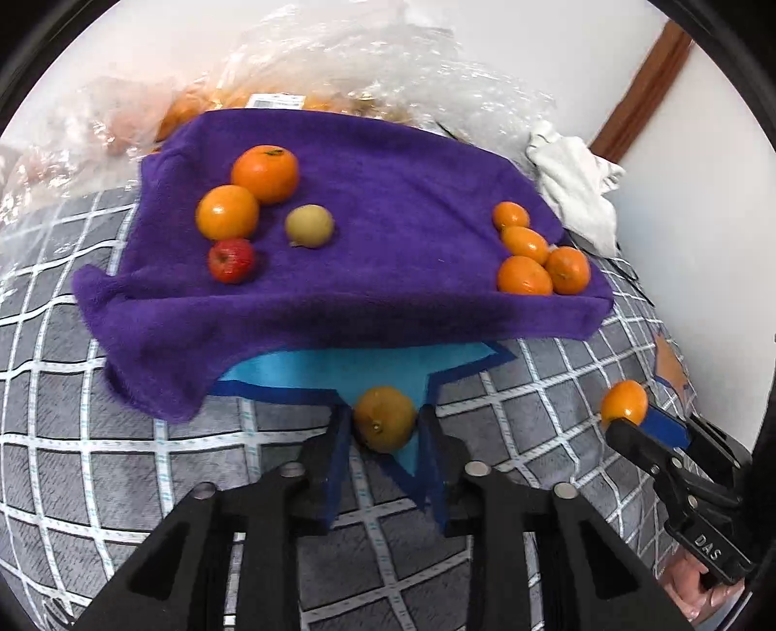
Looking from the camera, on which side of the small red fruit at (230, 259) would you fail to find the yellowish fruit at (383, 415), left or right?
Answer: left
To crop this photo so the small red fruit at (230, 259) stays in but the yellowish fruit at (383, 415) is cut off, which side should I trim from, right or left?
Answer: right
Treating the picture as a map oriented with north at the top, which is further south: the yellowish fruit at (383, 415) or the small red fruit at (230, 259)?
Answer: the yellowish fruit
